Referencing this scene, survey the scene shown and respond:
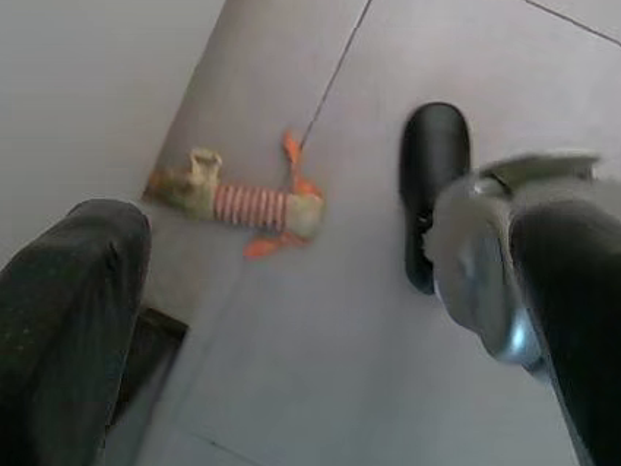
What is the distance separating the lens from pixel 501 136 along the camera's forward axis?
599 millimetres

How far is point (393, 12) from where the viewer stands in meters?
0.580

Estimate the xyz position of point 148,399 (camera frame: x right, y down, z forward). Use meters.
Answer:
(-0.183, 0.187, 0.679)

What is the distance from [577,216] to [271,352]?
585 millimetres

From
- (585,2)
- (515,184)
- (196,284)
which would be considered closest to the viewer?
(515,184)

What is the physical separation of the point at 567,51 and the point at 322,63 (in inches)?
9.48

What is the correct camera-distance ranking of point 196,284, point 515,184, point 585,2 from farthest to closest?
point 196,284
point 585,2
point 515,184

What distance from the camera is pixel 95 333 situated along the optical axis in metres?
0.075

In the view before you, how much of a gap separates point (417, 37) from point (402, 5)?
0.114 feet

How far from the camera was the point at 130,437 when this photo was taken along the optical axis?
27.24 inches

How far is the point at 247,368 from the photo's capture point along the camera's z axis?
0.663m

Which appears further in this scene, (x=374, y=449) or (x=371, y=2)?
(x=374, y=449)

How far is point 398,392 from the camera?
653mm

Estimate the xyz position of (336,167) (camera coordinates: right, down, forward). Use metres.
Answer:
(0.027, -0.069, 0.615)

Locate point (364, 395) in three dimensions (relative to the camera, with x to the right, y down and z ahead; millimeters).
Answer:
(58, 174, 657)

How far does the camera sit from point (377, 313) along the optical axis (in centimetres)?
63.8

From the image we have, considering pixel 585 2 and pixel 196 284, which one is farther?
pixel 196 284

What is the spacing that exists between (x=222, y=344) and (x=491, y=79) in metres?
0.396

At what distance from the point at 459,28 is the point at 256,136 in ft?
0.757

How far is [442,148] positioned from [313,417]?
0.323 metres

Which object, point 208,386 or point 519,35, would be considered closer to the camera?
point 519,35

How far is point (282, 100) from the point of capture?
23.87 inches

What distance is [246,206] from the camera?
1.973 ft
